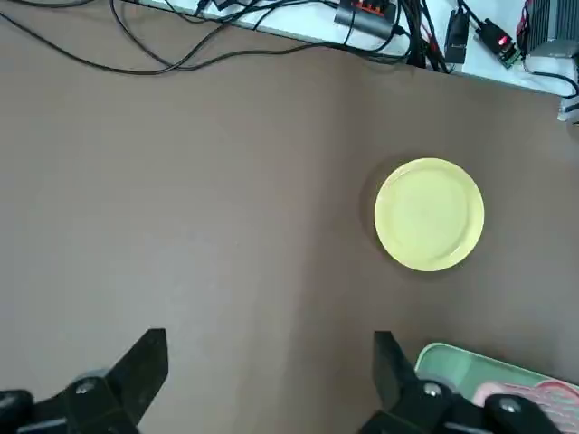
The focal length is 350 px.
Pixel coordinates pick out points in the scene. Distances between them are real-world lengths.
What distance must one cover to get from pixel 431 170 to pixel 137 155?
1.593ft

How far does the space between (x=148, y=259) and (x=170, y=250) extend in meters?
0.038

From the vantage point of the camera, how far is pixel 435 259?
23.07 inches

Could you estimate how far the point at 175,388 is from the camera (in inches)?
22.43

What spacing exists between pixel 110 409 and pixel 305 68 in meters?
0.586

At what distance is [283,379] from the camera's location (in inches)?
22.83

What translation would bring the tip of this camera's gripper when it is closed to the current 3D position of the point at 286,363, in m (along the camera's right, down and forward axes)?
(0.000, 0.185, 0.424)

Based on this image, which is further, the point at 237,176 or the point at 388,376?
the point at 237,176

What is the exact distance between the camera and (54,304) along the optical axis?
1.836 ft

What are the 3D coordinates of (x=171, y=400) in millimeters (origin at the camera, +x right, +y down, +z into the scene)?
(-195, 293, 569)

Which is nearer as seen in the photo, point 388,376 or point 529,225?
point 388,376

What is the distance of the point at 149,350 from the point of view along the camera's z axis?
0.406 feet

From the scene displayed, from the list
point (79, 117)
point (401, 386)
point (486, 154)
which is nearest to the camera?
point (401, 386)

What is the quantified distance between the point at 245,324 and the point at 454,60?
22.24 inches

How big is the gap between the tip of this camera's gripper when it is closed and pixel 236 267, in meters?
0.428

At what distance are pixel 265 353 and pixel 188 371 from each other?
0.421 ft

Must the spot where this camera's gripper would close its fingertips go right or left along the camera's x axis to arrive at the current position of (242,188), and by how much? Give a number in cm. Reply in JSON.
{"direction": "left", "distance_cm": 7.2}

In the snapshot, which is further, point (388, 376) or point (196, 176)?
point (196, 176)

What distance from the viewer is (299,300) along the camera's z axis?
0.581 metres

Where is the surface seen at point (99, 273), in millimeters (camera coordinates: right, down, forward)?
(-310, 83, 564)

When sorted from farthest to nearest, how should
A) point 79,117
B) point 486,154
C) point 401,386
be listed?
point 486,154
point 79,117
point 401,386

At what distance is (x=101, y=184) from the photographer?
1.850 ft

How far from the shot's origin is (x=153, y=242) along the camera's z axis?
0.568 metres

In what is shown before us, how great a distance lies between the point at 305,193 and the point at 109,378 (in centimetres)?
49.1

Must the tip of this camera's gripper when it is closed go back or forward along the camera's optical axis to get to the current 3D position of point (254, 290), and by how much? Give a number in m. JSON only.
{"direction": "forward", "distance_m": 0.421}

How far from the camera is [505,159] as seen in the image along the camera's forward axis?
0.600m

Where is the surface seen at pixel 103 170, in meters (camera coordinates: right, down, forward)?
(-0.303, -0.084, 0.564)
